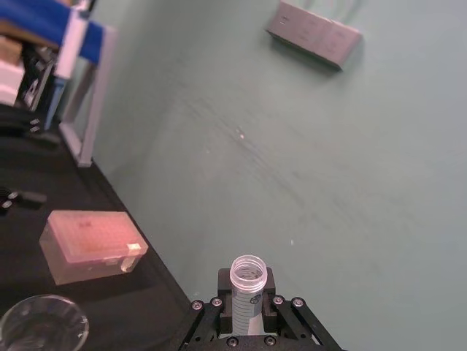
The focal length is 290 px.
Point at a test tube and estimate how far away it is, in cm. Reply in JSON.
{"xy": [249, 273], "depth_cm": 14.6}
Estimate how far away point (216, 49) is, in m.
0.948
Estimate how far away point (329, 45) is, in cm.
70.6
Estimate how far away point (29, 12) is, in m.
0.463
